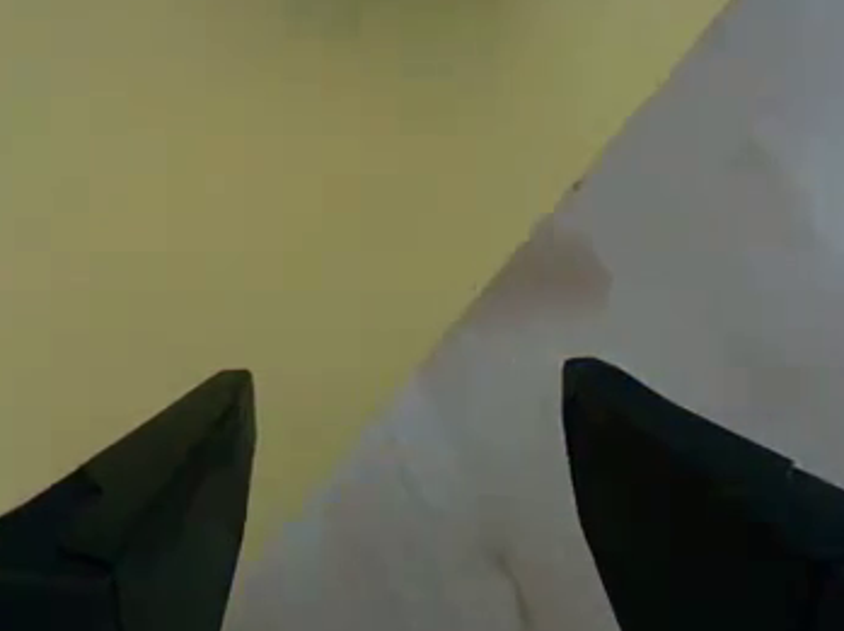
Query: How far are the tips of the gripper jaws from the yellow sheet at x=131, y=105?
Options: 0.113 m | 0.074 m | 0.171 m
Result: 0.113 m
